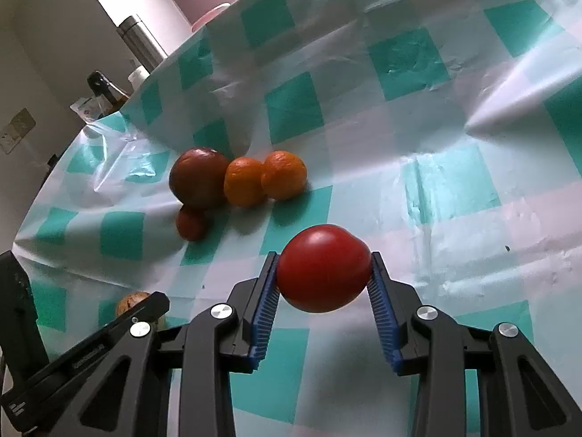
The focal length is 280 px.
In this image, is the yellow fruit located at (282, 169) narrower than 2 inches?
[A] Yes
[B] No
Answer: A
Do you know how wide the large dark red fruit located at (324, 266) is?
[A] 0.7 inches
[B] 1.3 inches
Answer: B
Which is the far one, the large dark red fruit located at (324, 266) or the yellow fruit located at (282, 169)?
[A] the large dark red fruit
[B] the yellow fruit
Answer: B
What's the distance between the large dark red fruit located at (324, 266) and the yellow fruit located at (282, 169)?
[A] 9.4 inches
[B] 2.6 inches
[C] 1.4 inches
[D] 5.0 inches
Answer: D
